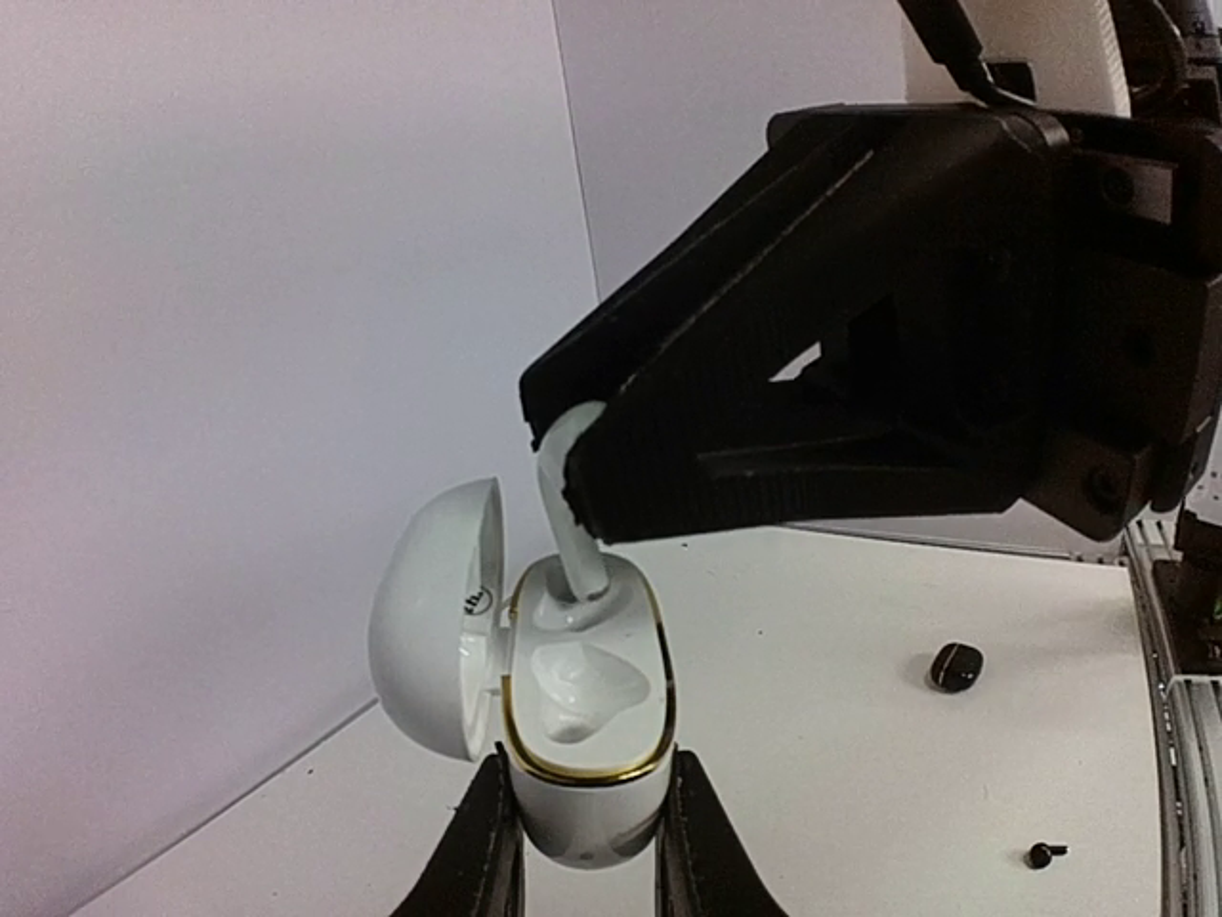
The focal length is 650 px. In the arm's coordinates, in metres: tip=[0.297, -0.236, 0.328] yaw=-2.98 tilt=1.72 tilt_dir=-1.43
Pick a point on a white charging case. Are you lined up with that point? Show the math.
White charging case: at (579, 669)
Where the gripper would land, going straight down: (590, 783)
Error right in the image ≈ 0.002 m
Error up in the image ≈ -0.003 m
Image right, in the arm's axes = (cos(yaw), sin(yaw)) = (cos(-2.98), sin(-2.98)) = (-0.987, -0.161)
Image up, in the arm's axes = (-sin(yaw), cos(yaw)) = (0.161, -0.987)
Move = error right × image right + error up × image up = 0.002 × (-0.987, -0.161) + (-0.003) × (0.161, -0.987) = (-0.002, 0.003) m
Target = tip + move = (0.297, -0.236) + (-0.002, 0.003) = (0.295, -0.233) m
Distance to move = √((-0.002)² + 0.003²) = 0.004 m
Lined up (within 0.02 m)? 0.004 < 0.02, so yes
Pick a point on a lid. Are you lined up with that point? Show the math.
Lid: at (434, 654)
Where the gripper would land, going straight down: (590, 783)
Error right in the image ≈ -0.014 m
Error up in the image ≈ -0.010 m, after correcting for the viewing angle (in raw pixels, the point is above the landing spot)
Image right, in the arm's axes = (cos(yaw), sin(yaw)) = (cos(-2.98), sin(-2.98)) = (-0.987, -0.161)
Image up, in the arm's axes = (-sin(yaw), cos(yaw)) = (0.161, -0.987)
Move = error right × image right + error up × image up = -0.014 × (-0.987, -0.161) + (-0.010) × (0.161, -0.987) = (0.012, 0.012) m
Target = tip + move = (0.297, -0.236) + (0.012, 0.012) = (0.309, -0.224) m
Distance to move = √(0.012² + 0.012²) = 0.017 m
Lined up (within 0.02 m)? 0.017 < 0.02, so yes
